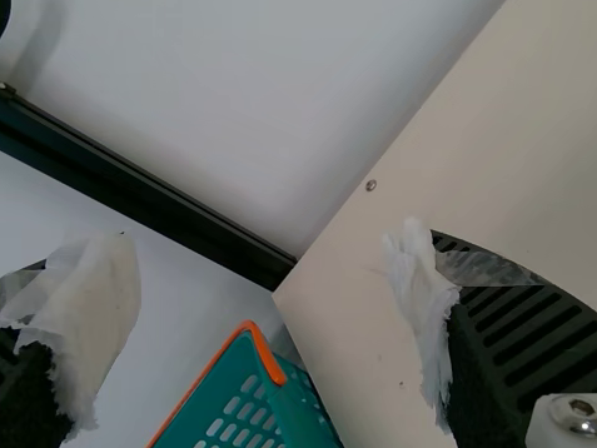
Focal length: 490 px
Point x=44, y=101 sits 47 cm from the camera.
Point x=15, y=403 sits 8 cm from the camera.
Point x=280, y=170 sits 57 cm from the camera.
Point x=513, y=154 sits 41 cm from the camera.
